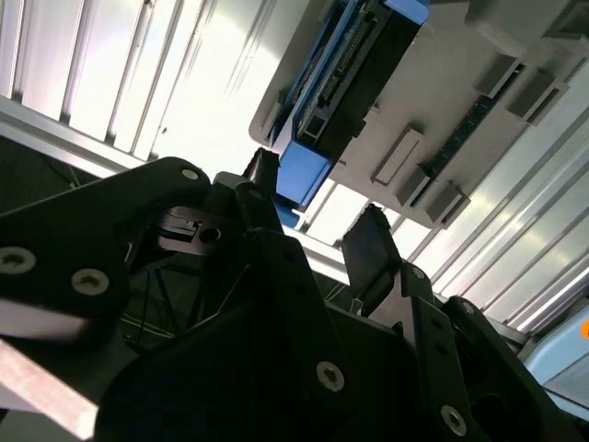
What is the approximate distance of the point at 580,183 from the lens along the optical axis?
1.131 feet

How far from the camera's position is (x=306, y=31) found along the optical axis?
0.279 meters

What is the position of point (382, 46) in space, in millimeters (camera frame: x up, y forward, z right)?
(69, 146, 36)

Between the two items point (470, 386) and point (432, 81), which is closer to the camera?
point (470, 386)

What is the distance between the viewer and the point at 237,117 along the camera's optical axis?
1.038 feet

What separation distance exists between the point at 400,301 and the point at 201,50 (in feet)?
0.869

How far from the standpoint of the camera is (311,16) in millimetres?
274

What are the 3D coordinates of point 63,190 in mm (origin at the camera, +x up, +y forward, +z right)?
(101, 1253, -795)

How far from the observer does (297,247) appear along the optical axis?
0.307 ft

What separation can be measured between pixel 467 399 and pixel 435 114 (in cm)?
27.5

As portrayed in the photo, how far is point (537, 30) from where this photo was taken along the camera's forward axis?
0.151m

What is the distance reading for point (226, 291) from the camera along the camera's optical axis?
9.7cm

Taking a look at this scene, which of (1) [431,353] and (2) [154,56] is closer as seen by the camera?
(1) [431,353]

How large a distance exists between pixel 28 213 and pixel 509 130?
0.350m

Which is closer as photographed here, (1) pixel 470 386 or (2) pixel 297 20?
(1) pixel 470 386

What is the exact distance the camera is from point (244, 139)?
1.070ft

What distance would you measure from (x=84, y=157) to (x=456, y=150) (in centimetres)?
32.7
